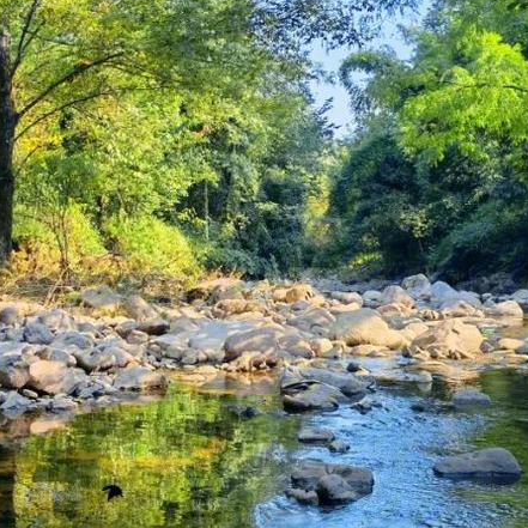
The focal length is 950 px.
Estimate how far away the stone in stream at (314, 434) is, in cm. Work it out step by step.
Endpoints: (297, 434), (335, 437)
Physical span ≈ 24.5 cm
Span in the image = √((335 - 297)² + (437 - 434)²) = 38 px
Depth = focal length × physical span / span in the image = 950 × 24.5 / 38 = 612.5 cm
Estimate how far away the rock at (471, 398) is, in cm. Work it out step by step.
Endpoints: (451, 399), (489, 397)
Physical span ≈ 29.0 cm
Span in the image = √((489 - 451)² + (399 - 397)²) = 38 px
Depth = focal length × physical span / span in the image = 950 × 29.0 / 38 = 725.0 cm
